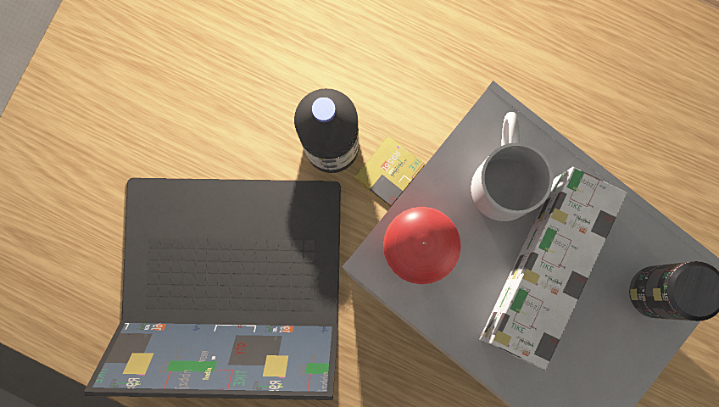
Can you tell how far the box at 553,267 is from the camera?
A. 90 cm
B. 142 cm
A

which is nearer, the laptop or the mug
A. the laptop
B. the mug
B

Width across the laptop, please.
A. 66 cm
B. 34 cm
B

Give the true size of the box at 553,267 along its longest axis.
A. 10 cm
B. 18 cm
B

